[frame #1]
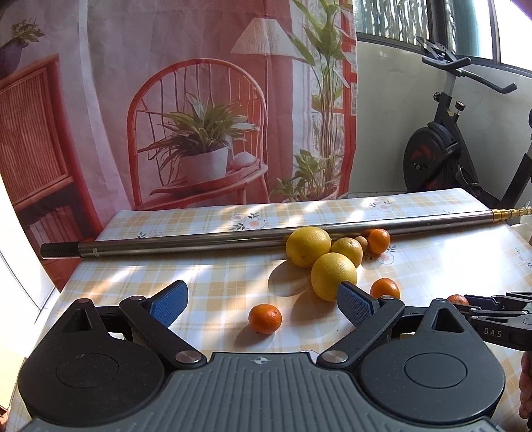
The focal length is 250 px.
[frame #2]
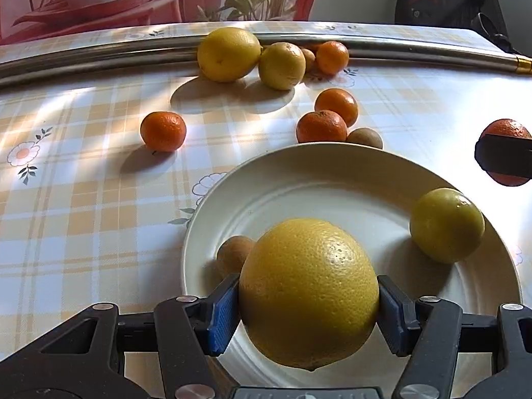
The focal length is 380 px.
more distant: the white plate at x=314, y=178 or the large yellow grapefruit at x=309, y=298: The white plate
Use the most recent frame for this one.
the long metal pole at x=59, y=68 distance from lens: 31.3 centimetres
